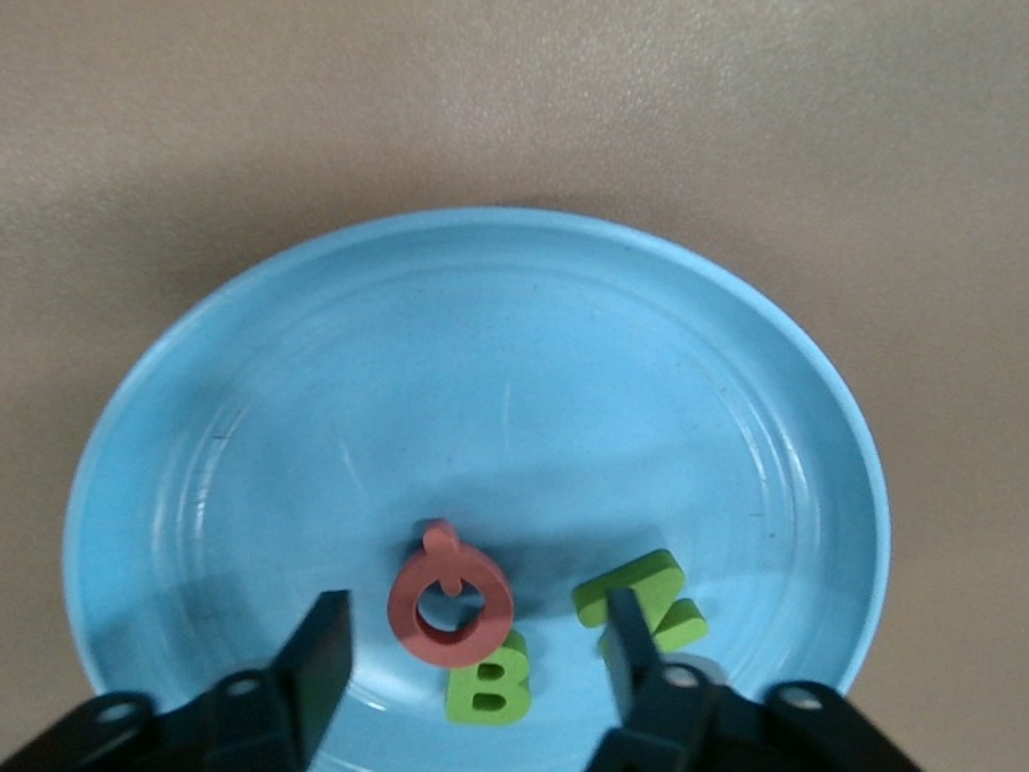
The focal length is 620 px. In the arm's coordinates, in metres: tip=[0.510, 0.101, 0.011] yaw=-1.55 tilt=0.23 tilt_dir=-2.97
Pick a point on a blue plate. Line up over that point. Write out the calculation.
Blue plate: at (552, 381)
Going straight down, the gripper lands at: (477, 615)
Gap right in the image ≈ 0.020 m
Gap up in the image ≈ 0.062 m
Image right, in the arm's axes = (cos(yaw), sin(yaw)) = (cos(-1.55), sin(-1.55)) = (0.021, -1.000)
Image up, in the arm's axes = (-sin(yaw), cos(yaw)) = (1.000, 0.021)
Move = gap right × image right + gap up × image up = 0.020 × (0.021, -1.000) + 0.062 × (1.000, 0.021) = (0.062, -0.019) m
Target = tip + move = (0.510, 0.101) + (0.062, -0.019) = (0.572, 0.082) m
Distance to move = √(0.062² + (-0.019)²) = 0.065 m
Lined up before the move (within 0.02 m)? 0.065 ≥ 0.02, so no
